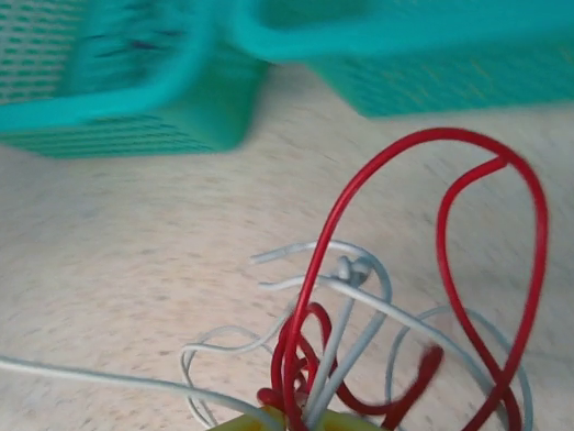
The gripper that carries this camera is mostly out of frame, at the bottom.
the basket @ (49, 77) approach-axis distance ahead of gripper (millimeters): 337
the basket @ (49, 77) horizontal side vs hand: left
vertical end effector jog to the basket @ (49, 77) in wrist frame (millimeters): up 57
